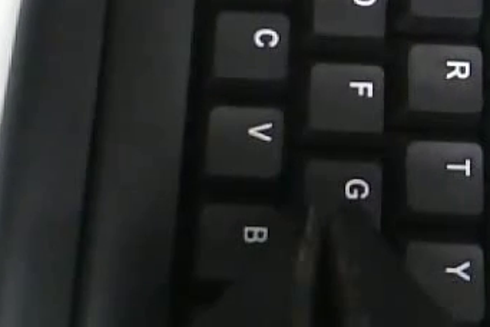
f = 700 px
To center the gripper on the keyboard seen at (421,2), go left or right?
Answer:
Right.
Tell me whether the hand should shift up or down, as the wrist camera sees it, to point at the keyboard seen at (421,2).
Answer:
Up.
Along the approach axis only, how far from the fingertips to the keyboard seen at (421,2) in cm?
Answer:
3.6 centimetres.
